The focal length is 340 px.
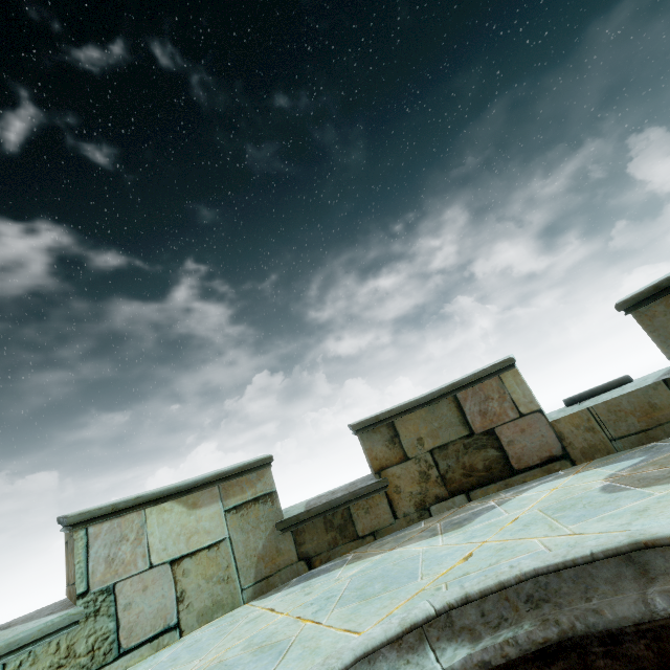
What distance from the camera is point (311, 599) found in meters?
2.92

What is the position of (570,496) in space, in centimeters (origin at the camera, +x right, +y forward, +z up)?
(201, 287, -139)

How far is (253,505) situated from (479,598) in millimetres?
3126

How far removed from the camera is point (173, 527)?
3.78 meters

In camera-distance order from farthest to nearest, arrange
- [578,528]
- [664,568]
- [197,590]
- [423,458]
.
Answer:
[423,458], [197,590], [578,528], [664,568]

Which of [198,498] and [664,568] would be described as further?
[198,498]

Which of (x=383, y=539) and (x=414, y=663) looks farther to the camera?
(x=383, y=539)

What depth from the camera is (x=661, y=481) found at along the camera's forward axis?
2396mm

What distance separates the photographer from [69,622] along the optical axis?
116 inches

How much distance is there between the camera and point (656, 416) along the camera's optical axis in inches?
140

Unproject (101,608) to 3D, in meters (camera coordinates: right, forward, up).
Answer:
(-2.20, 3.15, -2.58)

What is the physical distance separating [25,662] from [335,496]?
10.2ft

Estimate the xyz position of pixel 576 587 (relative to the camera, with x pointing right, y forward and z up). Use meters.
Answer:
(1.18, 1.64, -1.24)

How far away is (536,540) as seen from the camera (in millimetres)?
2232

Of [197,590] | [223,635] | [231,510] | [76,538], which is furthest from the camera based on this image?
[231,510]

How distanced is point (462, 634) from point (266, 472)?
10.4 ft

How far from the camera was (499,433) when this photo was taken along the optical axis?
4328 millimetres

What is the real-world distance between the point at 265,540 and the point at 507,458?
3164 millimetres

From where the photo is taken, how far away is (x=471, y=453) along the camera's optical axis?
441cm

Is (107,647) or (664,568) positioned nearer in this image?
(664,568)

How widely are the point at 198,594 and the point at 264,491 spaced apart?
46.7 inches

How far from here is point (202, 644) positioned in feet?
9.48

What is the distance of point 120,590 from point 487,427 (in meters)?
4.44
